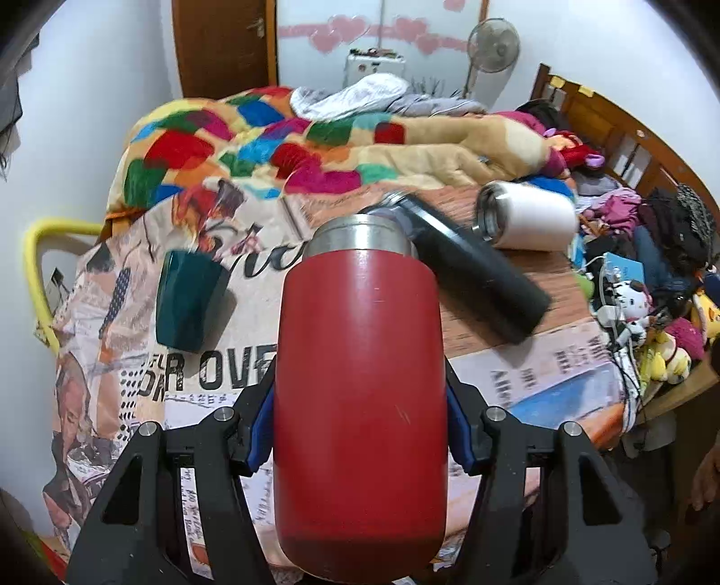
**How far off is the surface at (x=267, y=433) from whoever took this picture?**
~0.079 m

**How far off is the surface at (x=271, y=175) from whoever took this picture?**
~0.580 m

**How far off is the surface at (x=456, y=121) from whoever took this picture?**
~0.586 m

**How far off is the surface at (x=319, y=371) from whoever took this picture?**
~0.075 m

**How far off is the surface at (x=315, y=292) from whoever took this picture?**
~0.085 m

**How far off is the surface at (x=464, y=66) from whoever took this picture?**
~1.509 m

